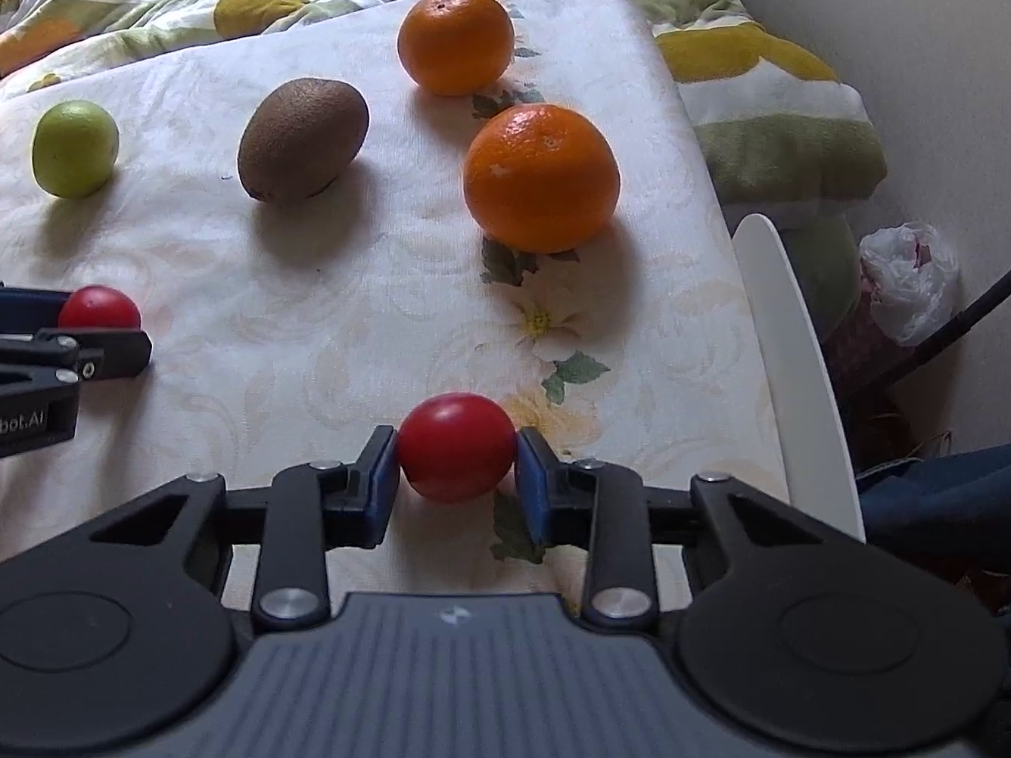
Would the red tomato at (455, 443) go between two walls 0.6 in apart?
No.
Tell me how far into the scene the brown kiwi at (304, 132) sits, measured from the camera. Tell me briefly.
Close to 8 in.
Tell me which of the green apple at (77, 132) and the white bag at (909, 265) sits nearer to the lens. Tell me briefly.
the green apple
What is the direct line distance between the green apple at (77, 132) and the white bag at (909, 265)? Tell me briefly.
Straight line: 30 in.
